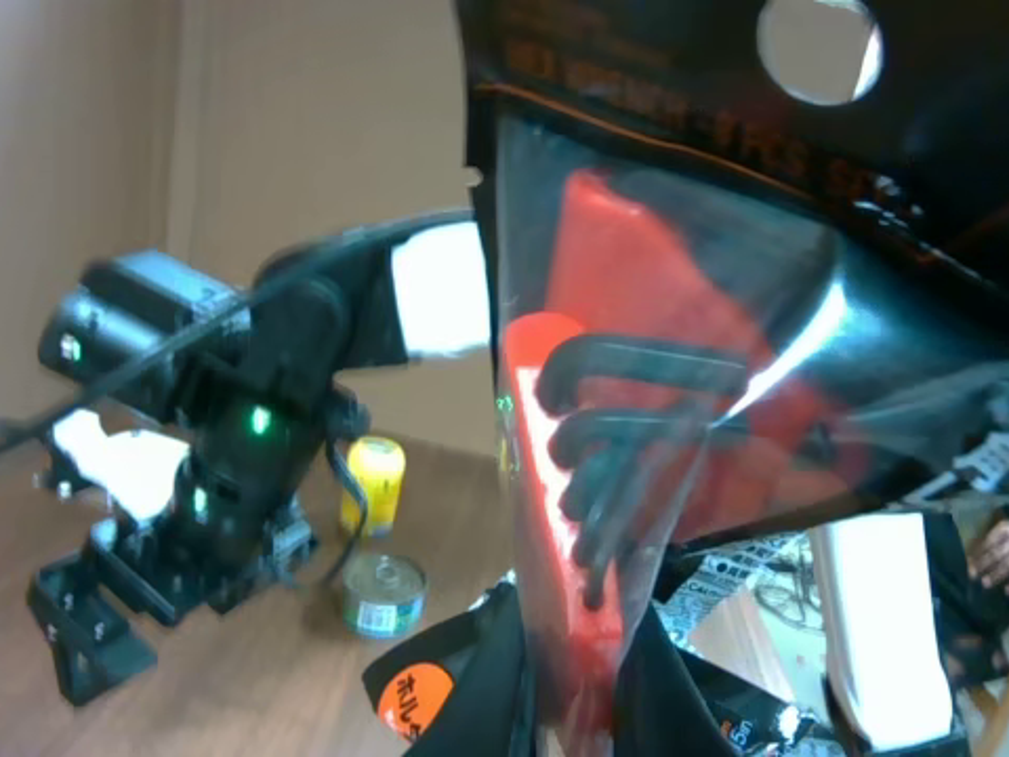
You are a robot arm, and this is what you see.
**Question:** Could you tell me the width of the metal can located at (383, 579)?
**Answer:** 6.6 cm.

